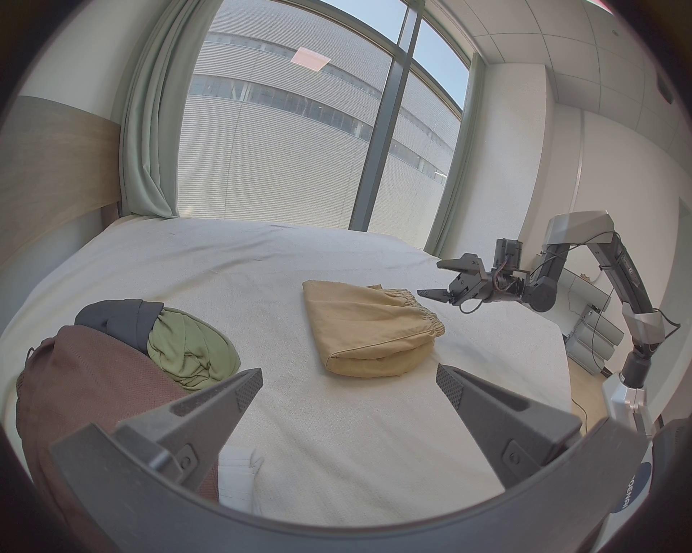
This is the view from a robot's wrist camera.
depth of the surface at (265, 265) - 50.9 cm
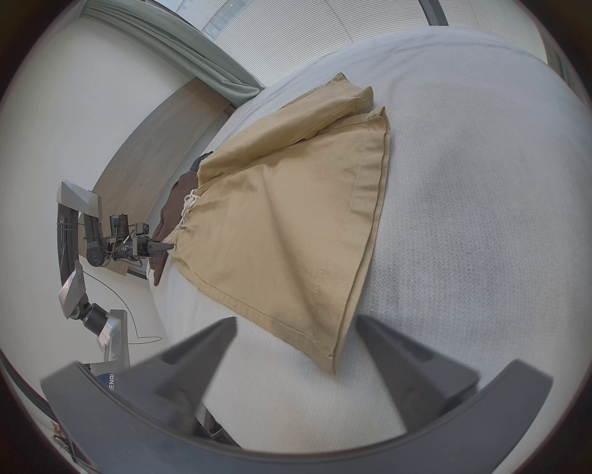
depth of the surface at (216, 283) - 19.0 cm
